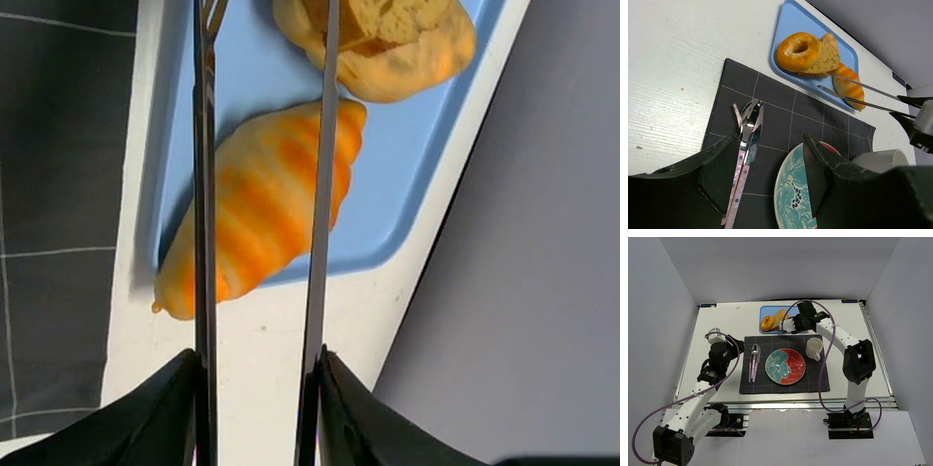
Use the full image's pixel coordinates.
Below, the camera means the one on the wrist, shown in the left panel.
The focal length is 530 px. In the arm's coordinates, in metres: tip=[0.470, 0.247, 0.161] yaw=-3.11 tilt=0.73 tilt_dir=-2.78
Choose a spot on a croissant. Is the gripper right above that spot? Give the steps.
Croissant: at (260, 210)
Where the gripper would land: (65, 186)
Gap right in the picture ≈ 0.073 m
Gap up in the picture ≈ -0.018 m
Picture right, in the arm's axes = (cos(yaw), sin(yaw)) = (cos(-3.11), sin(-3.11)) = (-1.000, -0.032)
Picture up, in the arm's axes = (-sin(yaw), cos(yaw)) = (0.032, -1.000)
Move = gap right × picture right + gap up × picture up = 0.073 × (-1.000, -0.032) + (-0.018) × (0.032, -1.000) = (-0.074, 0.016) m
Target = tip + move = (0.470, 0.247) + (-0.074, 0.016) = (0.396, 0.263) m
Length of the move = √((-0.074)² + 0.016²) = 0.076 m
Lined up (within 0.02 m)? 0.076 ≥ 0.02, so no
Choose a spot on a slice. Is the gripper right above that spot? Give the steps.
Slice: at (394, 1)
Where the gripper would land: (65, 186)
Gap right in the picture ≈ 0.130 m
Gap up in the picture ≈ 0.068 m
Picture right, in the arm's axes = (cos(yaw), sin(yaw)) = (cos(-3.11), sin(-3.11)) = (-1.000, -0.032)
Picture up, in the arm's axes = (-sin(yaw), cos(yaw)) = (0.032, -1.000)
Move = gap right × picture right + gap up × picture up = 0.130 × (-1.000, -0.032) + 0.068 × (0.032, -1.000) = (-0.128, -0.072) m
Target = tip + move = (0.470, 0.247) + (-0.128, -0.072) = (0.342, 0.175) m
Length of the move = √((-0.128)² + (-0.072)²) = 0.147 m
Lined up (within 0.02 m)? 0.147 ≥ 0.02, so no
